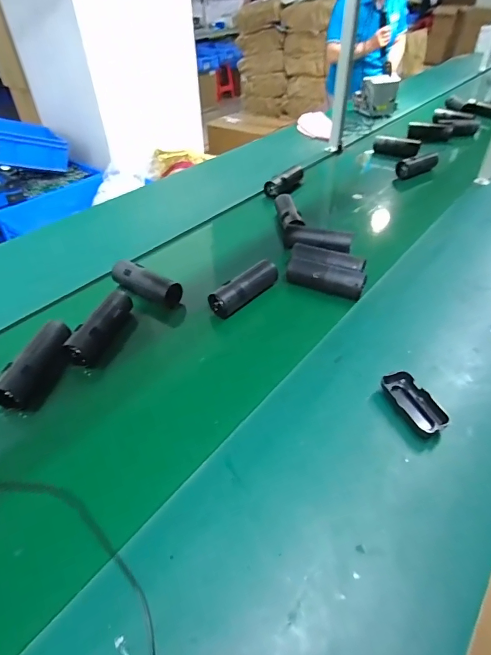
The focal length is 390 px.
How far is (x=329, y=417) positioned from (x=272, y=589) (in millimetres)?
249

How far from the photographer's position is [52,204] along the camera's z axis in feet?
5.674

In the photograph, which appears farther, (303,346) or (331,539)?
(303,346)

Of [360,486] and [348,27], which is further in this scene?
[348,27]

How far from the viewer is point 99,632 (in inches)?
15.60

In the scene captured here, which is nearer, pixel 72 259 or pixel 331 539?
pixel 331 539

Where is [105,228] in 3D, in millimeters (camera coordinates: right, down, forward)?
(-469, -331, 1300)

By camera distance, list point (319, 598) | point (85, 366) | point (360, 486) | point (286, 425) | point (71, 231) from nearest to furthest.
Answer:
point (319, 598)
point (360, 486)
point (286, 425)
point (85, 366)
point (71, 231)

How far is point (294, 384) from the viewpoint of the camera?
0.672 meters

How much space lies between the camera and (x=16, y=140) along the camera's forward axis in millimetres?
1830

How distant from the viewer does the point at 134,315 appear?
81.8 centimetres

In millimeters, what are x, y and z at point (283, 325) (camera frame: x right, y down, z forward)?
(85, -4, 862)

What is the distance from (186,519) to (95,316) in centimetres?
40.9

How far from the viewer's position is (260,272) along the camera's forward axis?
82.3 cm

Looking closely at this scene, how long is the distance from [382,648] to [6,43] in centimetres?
287.4

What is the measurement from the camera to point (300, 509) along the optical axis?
485 mm

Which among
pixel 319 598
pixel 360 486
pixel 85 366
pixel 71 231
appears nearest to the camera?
pixel 319 598

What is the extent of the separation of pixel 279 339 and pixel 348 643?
1.812 ft

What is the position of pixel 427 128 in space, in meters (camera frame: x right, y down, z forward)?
(0.779, -0.854, 1.668)

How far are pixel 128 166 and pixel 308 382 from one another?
6.053 ft

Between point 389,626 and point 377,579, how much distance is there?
42 millimetres

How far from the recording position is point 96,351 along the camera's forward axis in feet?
2.333

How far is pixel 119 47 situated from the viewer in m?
1.829
